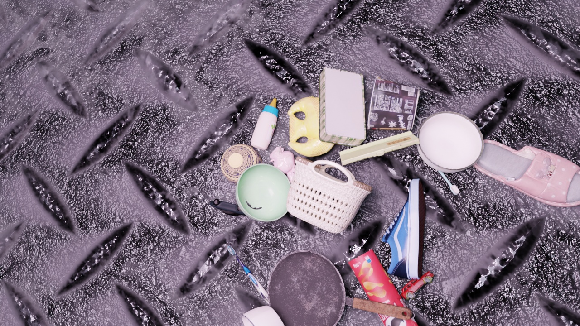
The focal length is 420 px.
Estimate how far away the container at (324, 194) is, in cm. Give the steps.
Edges: (295, 158), (369, 193)
Actual size ≈ 19.2 cm
Apparent size = √((369 - 295)² + (193 - 158)²) = 82 px
Depth = focal length · actual size / apparent size = 420 · 19.2 / 82 = 98.3 cm
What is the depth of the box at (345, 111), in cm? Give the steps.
Edges: (343, 70), (343, 145)
Actual size ≈ 19.1 cm
Apparent size = 145 - 70 = 75 px
Depth = focal length · actual size / apparent size = 420 · 19.1 / 75 = 107.0 cm
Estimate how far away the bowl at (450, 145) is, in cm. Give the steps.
Edges: (418, 144), (483, 144)
Actual size ≈ 16.0 cm
Apparent size = 483 - 418 = 65 px
Depth = focal length · actual size / apparent size = 420 · 16.0 / 65 = 103.4 cm
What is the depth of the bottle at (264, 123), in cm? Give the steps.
Edges: (275, 98), (257, 148)
Actual size ≈ 14.7 cm
Apparent size = √((275 - 257)² + (148 - 98)²) = 53 px
Depth = focal length · actual size / apparent size = 420 · 14.7 / 53 = 116.5 cm
